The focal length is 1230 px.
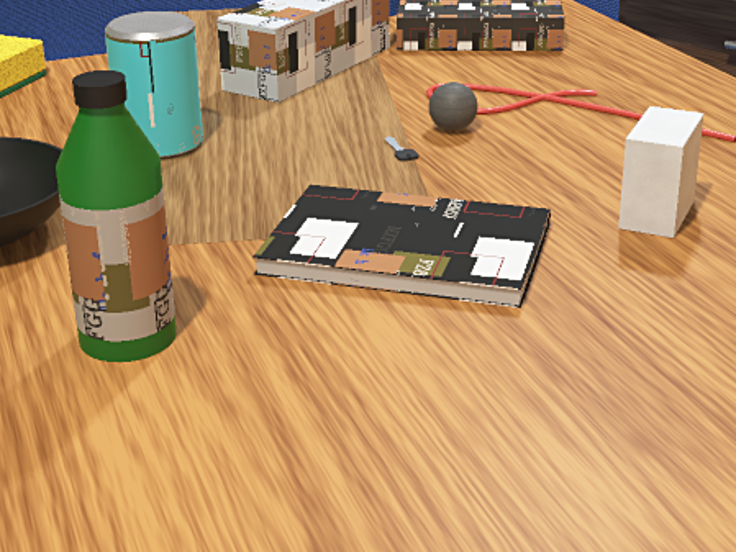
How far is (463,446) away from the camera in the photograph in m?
0.669

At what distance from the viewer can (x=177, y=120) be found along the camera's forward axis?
3.330 feet

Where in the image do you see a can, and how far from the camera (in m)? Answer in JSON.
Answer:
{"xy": [159, 77], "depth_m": 0.992}

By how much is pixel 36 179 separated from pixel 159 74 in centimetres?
13.3

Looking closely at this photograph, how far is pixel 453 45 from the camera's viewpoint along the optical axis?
4.187 feet

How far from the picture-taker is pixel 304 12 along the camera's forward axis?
115.8 centimetres

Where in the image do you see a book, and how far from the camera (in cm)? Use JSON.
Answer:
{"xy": [408, 244], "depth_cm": 85.1}

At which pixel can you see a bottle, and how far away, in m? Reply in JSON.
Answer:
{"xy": [115, 226], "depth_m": 0.705}

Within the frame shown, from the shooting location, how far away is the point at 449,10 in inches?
50.55

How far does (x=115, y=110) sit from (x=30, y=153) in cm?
28.6

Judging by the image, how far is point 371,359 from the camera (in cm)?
74.7

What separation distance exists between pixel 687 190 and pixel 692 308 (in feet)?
0.451

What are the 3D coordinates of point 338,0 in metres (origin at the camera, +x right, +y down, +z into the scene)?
(-0.029, -0.269, 1.191)

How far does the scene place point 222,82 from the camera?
3.857ft

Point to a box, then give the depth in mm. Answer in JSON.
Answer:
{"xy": [479, 23], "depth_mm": 1264}

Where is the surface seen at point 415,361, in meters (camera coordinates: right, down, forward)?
(0.028, 0.051, 0.745)

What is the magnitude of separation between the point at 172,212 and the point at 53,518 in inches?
14.21

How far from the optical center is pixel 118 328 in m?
0.736
